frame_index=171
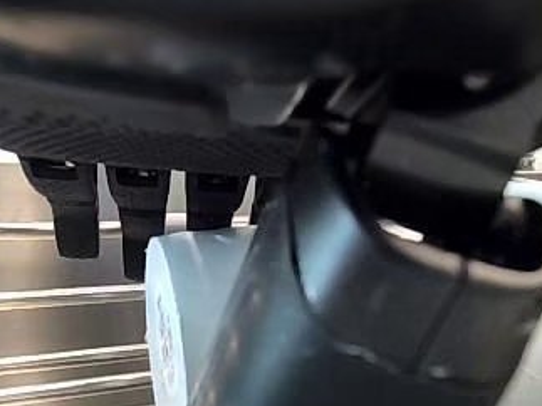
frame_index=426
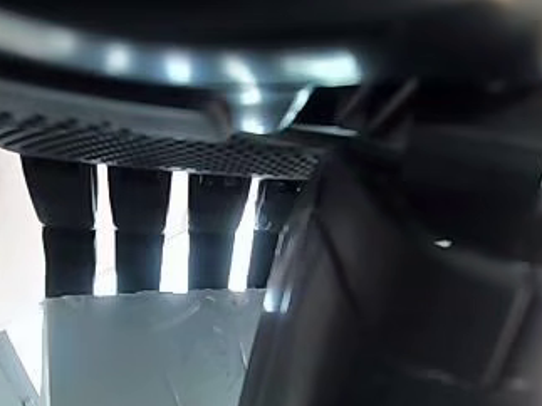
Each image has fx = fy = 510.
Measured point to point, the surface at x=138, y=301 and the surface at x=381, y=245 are 6.9 centimetres apart.
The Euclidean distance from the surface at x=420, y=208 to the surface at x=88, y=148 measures 5.9 centimetres.
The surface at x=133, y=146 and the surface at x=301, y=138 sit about 2.8 centimetres from each other.
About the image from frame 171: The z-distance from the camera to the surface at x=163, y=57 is 5.4 centimetres.
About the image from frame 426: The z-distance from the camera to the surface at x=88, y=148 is 8.8 centimetres.
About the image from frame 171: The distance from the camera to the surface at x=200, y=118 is 6.4 centimetres.
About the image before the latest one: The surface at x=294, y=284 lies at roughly 5.2 centimetres from the camera.
